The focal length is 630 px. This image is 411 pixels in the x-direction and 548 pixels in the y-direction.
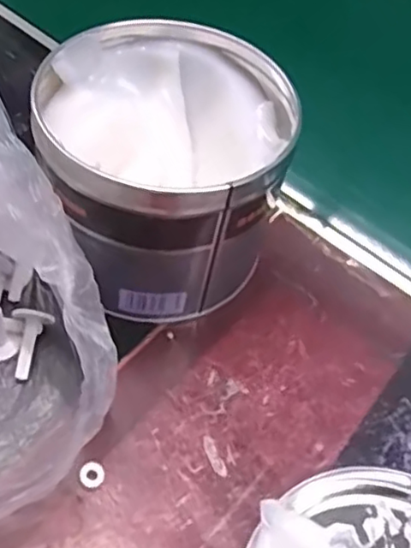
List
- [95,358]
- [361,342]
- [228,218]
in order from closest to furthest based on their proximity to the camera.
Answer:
1. [95,358]
2. [228,218]
3. [361,342]

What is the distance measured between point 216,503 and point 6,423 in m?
0.10

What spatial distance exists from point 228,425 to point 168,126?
0.15 meters

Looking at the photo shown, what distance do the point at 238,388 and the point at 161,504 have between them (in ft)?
0.21

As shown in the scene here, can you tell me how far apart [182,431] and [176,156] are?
139mm

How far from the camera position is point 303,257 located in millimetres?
381

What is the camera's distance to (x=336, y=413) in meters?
0.33

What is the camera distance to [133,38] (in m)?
0.33

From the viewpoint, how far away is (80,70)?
1.051 ft

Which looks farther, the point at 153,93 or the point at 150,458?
the point at 153,93

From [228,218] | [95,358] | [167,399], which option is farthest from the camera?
[167,399]

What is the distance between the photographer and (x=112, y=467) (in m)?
0.29

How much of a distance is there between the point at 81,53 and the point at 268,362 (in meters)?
0.19

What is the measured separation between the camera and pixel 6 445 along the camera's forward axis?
0.29 metres

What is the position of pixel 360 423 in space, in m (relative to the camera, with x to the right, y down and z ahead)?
(0.072, 0.069, 0.327)

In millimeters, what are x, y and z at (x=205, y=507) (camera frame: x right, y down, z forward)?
(-1, 98, 293)

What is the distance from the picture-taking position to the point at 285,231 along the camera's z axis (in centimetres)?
38.7

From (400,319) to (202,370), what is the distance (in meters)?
0.12

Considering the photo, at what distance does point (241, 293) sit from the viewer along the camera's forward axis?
0.35 m

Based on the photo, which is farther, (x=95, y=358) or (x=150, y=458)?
(x=150, y=458)

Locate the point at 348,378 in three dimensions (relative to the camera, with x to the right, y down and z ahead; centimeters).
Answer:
(7.1, 5.1, 33.9)

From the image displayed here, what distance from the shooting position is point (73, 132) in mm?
312

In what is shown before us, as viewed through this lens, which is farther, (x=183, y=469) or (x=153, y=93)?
(x=153, y=93)
